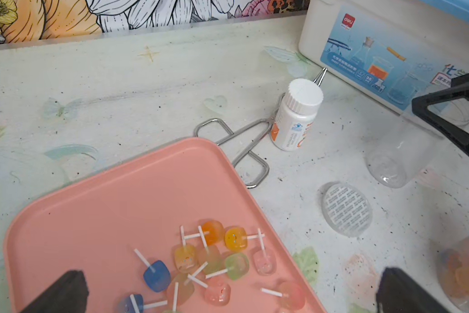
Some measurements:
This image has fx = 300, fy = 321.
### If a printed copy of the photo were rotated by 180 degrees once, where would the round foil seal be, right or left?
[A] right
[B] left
B

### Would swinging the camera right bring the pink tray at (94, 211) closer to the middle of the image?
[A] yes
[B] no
B

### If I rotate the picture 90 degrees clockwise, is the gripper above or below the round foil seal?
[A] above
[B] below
A

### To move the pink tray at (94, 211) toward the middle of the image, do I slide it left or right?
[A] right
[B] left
A

